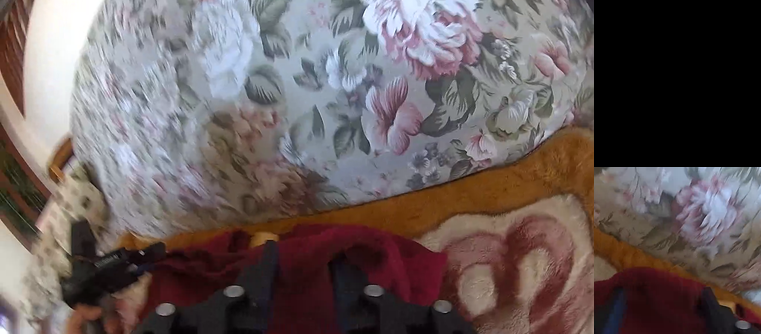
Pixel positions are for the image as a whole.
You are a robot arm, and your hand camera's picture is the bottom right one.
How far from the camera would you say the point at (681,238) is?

about 21.5 centimeters

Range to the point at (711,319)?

about 8.9 centimeters

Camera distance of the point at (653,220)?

about 19.4 centimeters

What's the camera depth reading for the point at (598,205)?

about 17.4 centimeters

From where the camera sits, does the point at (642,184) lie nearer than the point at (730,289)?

yes

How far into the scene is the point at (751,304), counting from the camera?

about 33.9 centimeters

